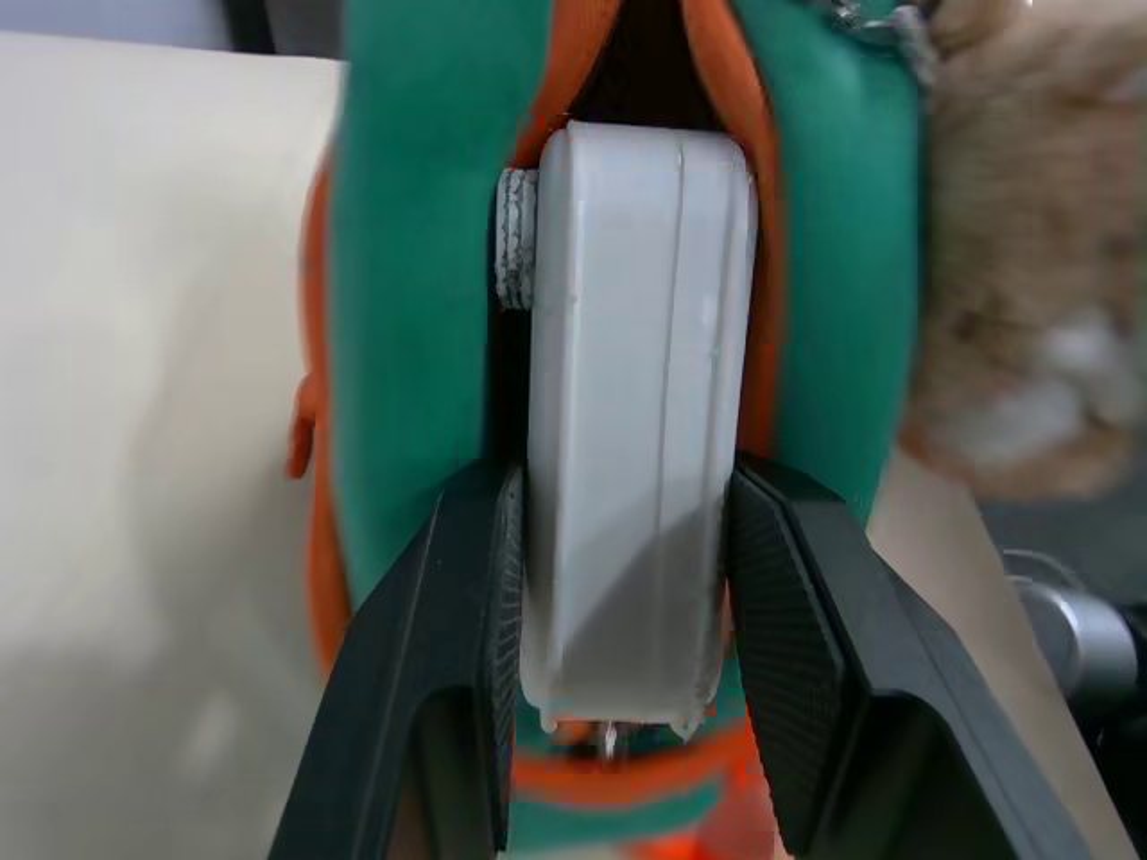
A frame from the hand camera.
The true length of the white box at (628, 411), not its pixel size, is 7.4 cm.
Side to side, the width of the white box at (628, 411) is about 2.5 cm.
